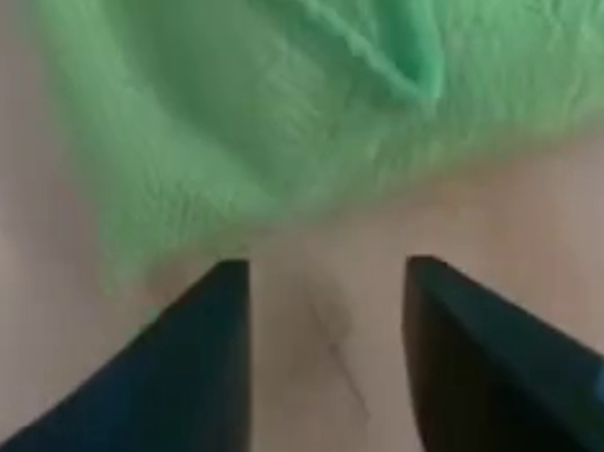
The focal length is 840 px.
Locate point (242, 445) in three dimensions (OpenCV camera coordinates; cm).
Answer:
(-0.7, 2.4, 9.4)

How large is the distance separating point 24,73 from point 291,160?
0.045 metres

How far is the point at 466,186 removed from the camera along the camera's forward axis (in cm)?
11.9

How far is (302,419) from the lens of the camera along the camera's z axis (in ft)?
0.409

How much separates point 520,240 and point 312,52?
0.040 metres

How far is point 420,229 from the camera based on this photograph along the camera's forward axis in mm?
121

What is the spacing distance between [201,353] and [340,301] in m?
0.047

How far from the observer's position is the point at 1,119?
0.424ft

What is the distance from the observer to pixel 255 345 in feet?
0.411

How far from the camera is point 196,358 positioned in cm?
7.7

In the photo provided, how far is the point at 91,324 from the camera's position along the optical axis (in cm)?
12.9

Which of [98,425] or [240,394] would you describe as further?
[240,394]

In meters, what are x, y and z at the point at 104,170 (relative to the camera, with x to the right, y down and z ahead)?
(-0.031, -0.009, 0.127)

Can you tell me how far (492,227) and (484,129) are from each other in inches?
0.54

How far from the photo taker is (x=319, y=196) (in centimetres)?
12.2

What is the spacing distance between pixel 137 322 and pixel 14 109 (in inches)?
1.53

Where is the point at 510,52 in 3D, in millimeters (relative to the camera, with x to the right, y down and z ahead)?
(29, -24, 115)

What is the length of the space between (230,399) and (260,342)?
0.042 meters

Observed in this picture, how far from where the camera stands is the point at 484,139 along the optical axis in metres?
0.118
